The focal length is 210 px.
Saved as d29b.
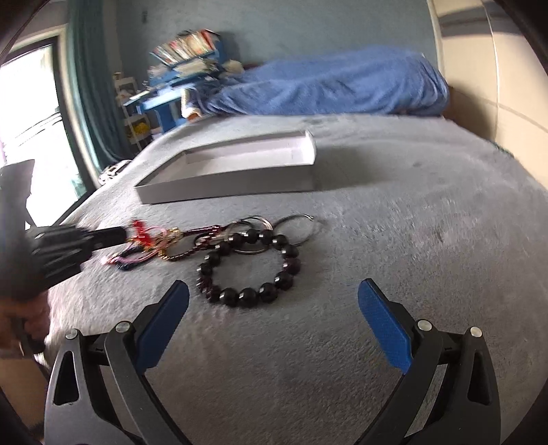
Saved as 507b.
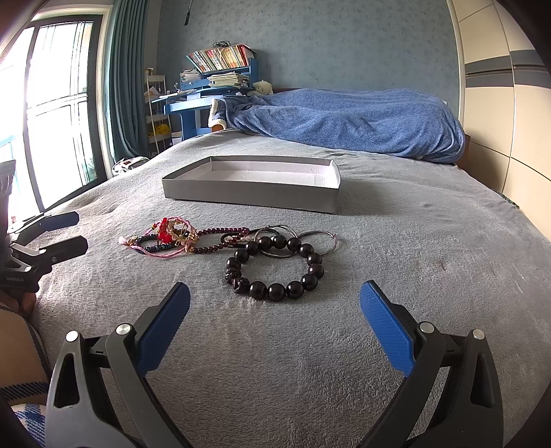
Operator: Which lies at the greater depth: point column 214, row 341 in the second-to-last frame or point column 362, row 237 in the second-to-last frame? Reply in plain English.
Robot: Point column 362, row 237 in the second-to-last frame lies farther out.
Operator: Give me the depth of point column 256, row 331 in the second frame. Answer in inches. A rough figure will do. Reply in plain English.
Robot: Depth: 5 in.
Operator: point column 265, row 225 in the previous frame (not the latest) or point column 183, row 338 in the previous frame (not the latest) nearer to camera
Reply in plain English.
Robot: That would be point column 183, row 338 in the previous frame (not the latest).
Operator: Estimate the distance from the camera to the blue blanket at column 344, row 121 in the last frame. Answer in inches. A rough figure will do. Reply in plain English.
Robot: The depth is 35 in.
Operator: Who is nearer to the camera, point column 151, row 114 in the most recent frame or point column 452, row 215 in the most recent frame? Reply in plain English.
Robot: Point column 452, row 215 in the most recent frame sits closer.
